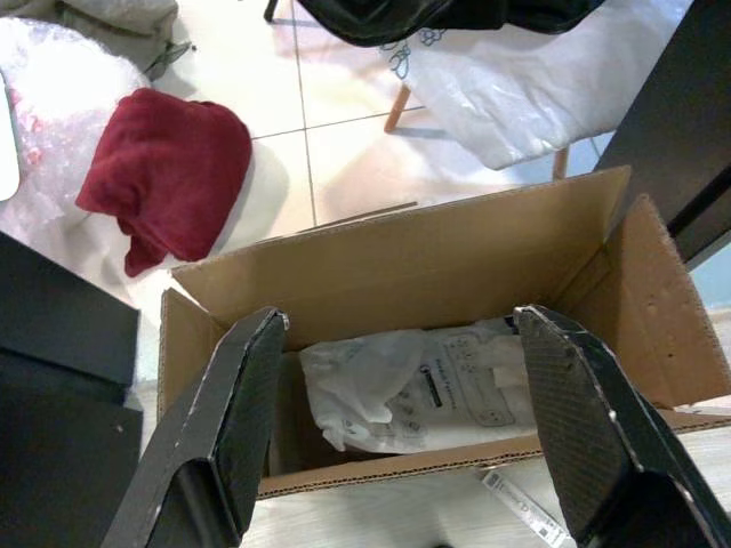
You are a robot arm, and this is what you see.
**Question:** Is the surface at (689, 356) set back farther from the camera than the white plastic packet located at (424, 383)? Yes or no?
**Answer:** No.

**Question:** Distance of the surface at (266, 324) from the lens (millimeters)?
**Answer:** About 97 millimeters from the camera.

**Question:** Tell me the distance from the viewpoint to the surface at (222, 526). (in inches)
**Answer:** 2.8 inches or so.

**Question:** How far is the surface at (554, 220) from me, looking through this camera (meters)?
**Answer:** Its depth is about 0.410 meters.

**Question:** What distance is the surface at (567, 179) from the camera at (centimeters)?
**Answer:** Maybe 36.9 centimeters.

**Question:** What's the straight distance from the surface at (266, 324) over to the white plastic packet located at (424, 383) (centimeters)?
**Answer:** Close to 52.6 centimeters.

